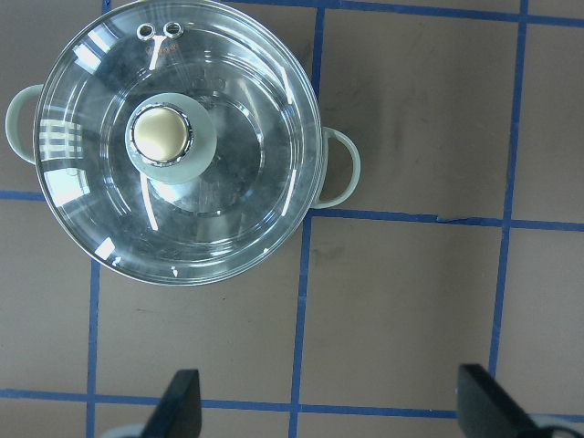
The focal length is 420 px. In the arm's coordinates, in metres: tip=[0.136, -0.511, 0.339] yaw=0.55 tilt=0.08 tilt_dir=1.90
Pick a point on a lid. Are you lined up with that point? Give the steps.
Lid: pixel (246, 182)
Going straight down, the gripper lands at: (300, 264)
Gap right in the picture ≈ -0.057 m
Gap up in the picture ≈ 0.095 m
Picture right, in the arm's axes = (cos(yaw), sin(yaw)) = (cos(0.55), sin(0.55)) = (0.853, 0.523)
Picture up, in the arm's axes = (-sin(yaw), cos(yaw)) = (-0.523, 0.853)
Move = gap right × picture right + gap up × picture up = -0.057 × (0.853, 0.523) + 0.095 × (-0.523, 0.853) = (-0.098, 0.051) m
Goal = tip + move = (0.136, -0.511) + (-0.098, 0.051) = (0.038, -0.460) m
Length of the move = √((-0.098)² + 0.051²) = 0.110 m
Lined up (within 0.02 m)? 0.110 ≥ 0.02, so no
